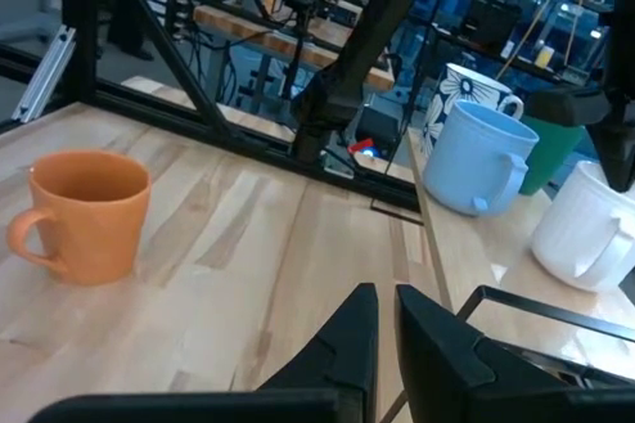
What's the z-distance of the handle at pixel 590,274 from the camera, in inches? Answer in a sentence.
Seen from the camera, the handle at pixel 590,274 lies at a depth of 13.8 inches.
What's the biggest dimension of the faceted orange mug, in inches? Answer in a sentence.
The span of the faceted orange mug along its longest direction is 4.6 inches.
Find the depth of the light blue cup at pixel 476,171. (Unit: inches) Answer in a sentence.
In camera coordinates, the light blue cup at pixel 476,171 has a depth of 14.7 inches.
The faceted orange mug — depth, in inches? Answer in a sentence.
The depth of the faceted orange mug is 14.8 inches.
